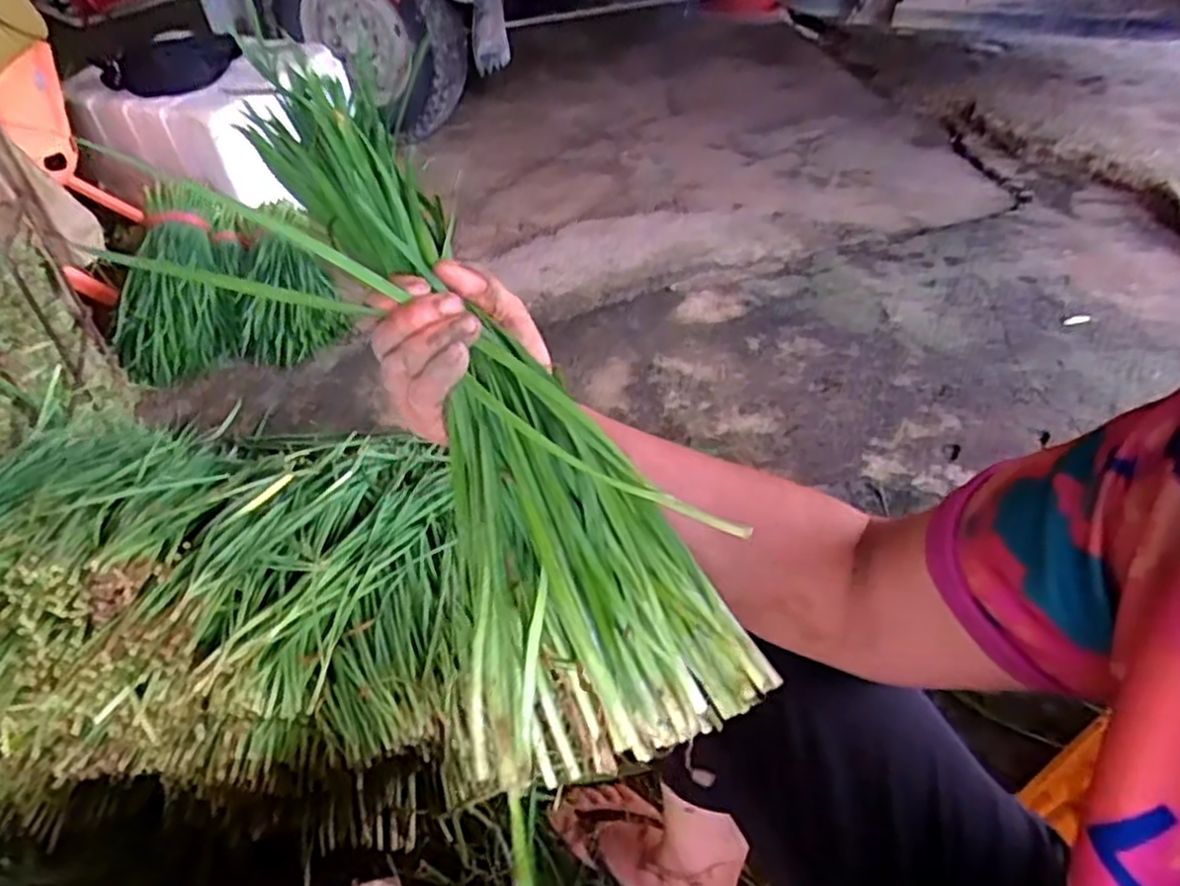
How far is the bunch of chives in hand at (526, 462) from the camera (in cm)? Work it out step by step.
Endpoints: (254, 41), (610, 768)
Physical size ≈ 35.9 cm
Size in the image = √((610 − 254)² + (768 − 41)²) = 809 px
Focal length ≈ 740 px
Depth = focal length × physical size ÷ size in the image = 740 × 35.9 ÷ 809 = 32.8 cm
